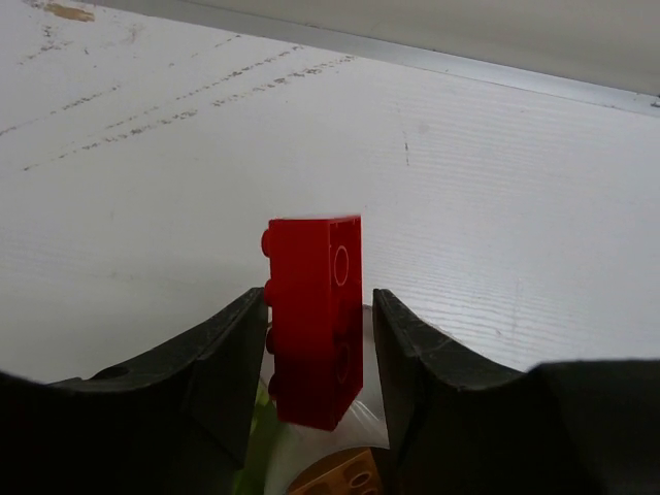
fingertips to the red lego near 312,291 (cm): 1.8
